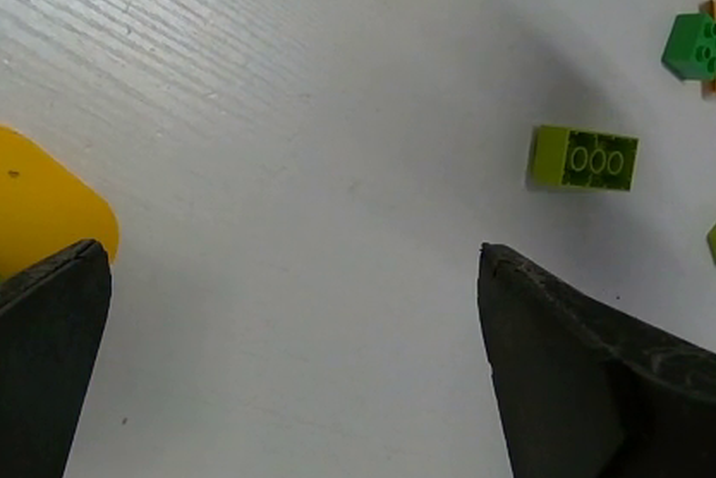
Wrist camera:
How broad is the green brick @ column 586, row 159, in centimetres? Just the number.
3.1

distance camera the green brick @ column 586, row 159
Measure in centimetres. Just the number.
36.8

